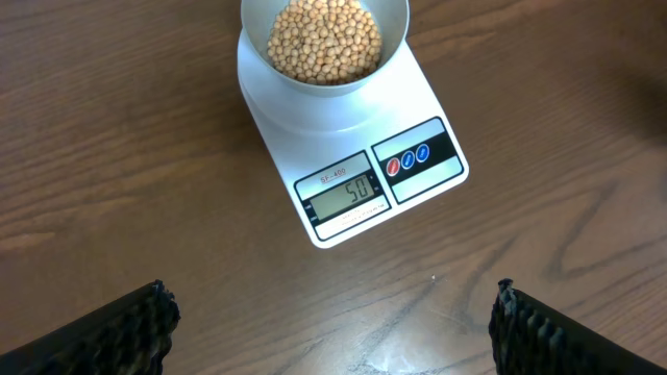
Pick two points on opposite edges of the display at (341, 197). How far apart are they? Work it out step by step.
Actual size: about 5.2 cm
Edge pixels: (314, 210), (370, 185)
Apparent size = sqrt((370 - 314)^2 + (210 - 185)^2) = 61 px
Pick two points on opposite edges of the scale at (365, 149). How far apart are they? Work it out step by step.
Actual size: about 15.0 cm
Edge pixels: (268, 148), (422, 75)
Apparent size = sqrt((422 - 268)^2 + (148 - 75)^2) = 170 px
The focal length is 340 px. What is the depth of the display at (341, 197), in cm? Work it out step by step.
Distance = focal length * actual size / apparent size = 340 * 5.2 / 61 = 29.0 cm
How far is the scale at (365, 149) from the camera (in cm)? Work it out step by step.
Distance = focal length * actual size / apparent size = 340 * 15.0 / 170 = 30.0 cm
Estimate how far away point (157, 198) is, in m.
0.29
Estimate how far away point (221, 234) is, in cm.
29.3
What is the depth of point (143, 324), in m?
0.08
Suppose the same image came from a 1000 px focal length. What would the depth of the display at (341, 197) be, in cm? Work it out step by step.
Distance = focal length * actual size / apparent size = 1000 * 5.2 / 61 = 85.2 cm
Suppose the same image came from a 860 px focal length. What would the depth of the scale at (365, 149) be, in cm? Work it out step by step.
Distance = focal length * actual size / apparent size = 860 * 15.0 / 170 = 75.9 cm
